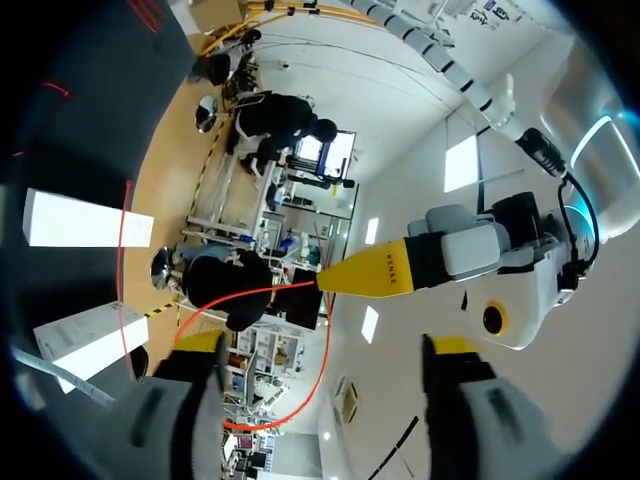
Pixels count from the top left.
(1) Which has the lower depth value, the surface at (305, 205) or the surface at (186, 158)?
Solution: Looks like the surface at (186, 158).
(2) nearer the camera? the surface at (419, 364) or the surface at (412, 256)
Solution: The surface at (412, 256), by the look of it.
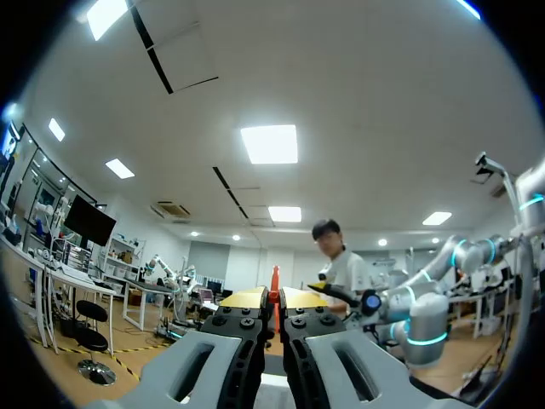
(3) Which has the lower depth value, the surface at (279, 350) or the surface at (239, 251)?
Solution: Looks like the surface at (279, 350).
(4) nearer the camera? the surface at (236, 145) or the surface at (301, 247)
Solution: The surface at (236, 145), by the look of it.
